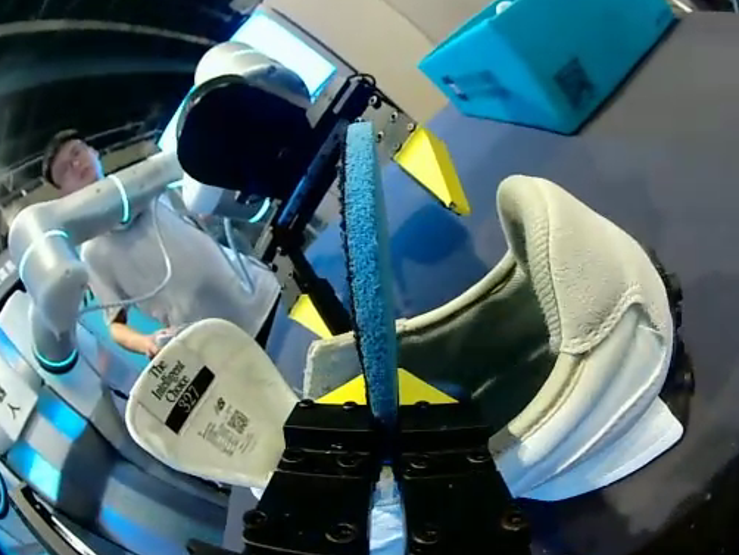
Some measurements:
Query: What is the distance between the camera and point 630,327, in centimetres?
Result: 5.9 centimetres
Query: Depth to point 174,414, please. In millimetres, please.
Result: 104 millimetres
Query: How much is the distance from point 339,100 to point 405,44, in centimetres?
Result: 200.7 centimetres
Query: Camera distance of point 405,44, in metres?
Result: 1.577 metres
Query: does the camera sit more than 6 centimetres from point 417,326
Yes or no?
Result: Yes
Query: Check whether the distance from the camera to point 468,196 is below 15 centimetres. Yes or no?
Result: No
